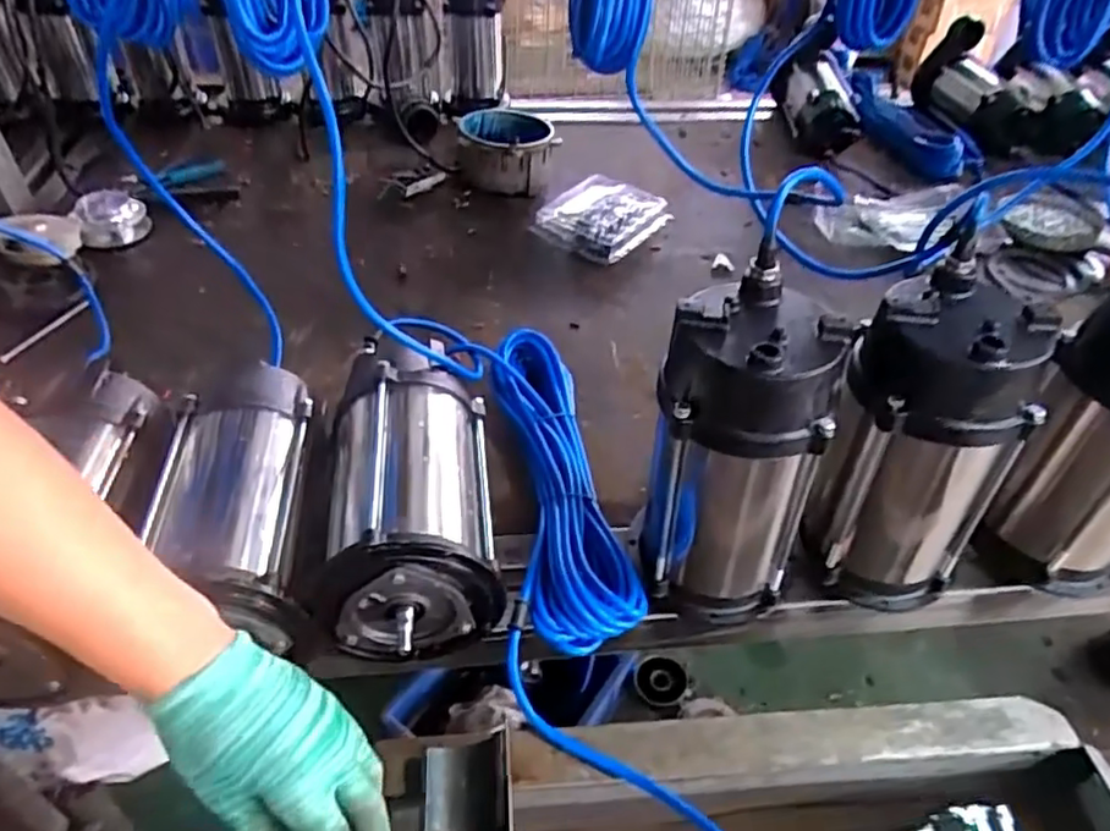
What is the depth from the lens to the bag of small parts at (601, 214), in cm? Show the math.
Opposite edges: (531, 228), (672, 215)
True size across the view: about 20.3 cm
Size in pixels = sqrt((672 - 531)^2 + (228 - 215)^2) = 142 px
Focal length: about 750 px
Depth = focal length * true size / size in pixels = 750 * 20.3 / 142 = 107.2 cm
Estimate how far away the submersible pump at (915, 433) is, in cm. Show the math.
Opposite edges: (1006, 291), (835, 586)
True size across the view: about 26.4 cm
Size in pixels = sqrt((1006 - 835)^2 + (586 - 291)^2) = 341 px
Depth = focal length * true size / size in pixels = 750 * 26.4 / 341 = 58.1 cm
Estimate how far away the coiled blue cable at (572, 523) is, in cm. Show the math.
Opposite edges: (501, 343), (603, 643)
True size across the view: about 30.0 cm
Size in pixels = sqrt((603 - 501)^2 + (643 - 343)^2) = 317 px
Depth = focal length * true size / size in pixels = 750 * 30.0 / 317 = 71.0 cm
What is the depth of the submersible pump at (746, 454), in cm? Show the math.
Opposite edges: (773, 246), (676, 606)
True size across the view: about 28.9 cm
Size in pixels = sqrt((773 - 676)^2 + (606 - 246)^2) = 373 px
Depth = focal length * true size / size in pixels = 750 * 28.9 / 373 = 58.1 cm
